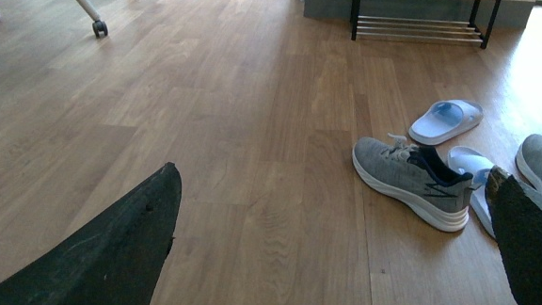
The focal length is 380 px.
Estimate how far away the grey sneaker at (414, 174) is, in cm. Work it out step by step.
Actual size ≈ 24.0 cm
Edges: (359, 140), (467, 207)
Size in the image = √((467 − 359)² + (207 − 140)²) = 127 px
Distance = focal length × actual size / size in the image = 380 × 24.0 / 127 = 71.8 cm
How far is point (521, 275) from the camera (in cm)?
8.5
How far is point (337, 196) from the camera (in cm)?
73.6
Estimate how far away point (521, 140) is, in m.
0.88
